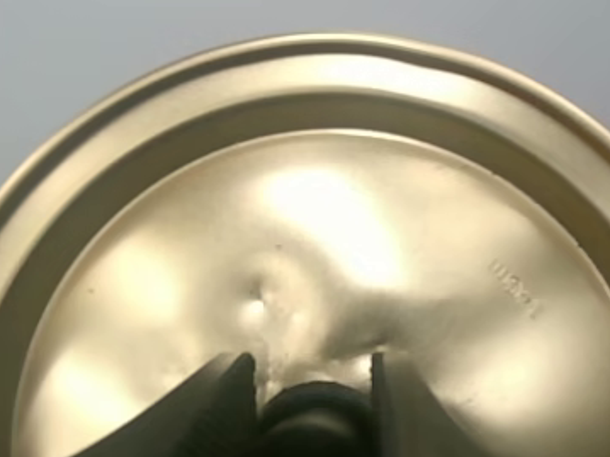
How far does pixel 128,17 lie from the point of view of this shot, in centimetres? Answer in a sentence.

Relative to the camera, pixel 128,17 sits at a depth of 35.8 centimetres.

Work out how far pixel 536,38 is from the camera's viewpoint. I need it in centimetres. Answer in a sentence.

From where the picture was taken, pixel 536,38 is about 41.5 centimetres away.

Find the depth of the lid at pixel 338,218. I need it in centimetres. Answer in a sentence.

From the lens, the lid at pixel 338,218 is about 14.3 centimetres away.

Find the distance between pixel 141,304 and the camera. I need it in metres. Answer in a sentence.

Pixel 141,304 has a depth from the camera of 0.148 metres.

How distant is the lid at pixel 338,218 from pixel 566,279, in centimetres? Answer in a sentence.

In the real scene, pixel 566,279 and the lid at pixel 338,218 are separated by 5.0 centimetres, point to point.

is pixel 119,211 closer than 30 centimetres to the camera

yes

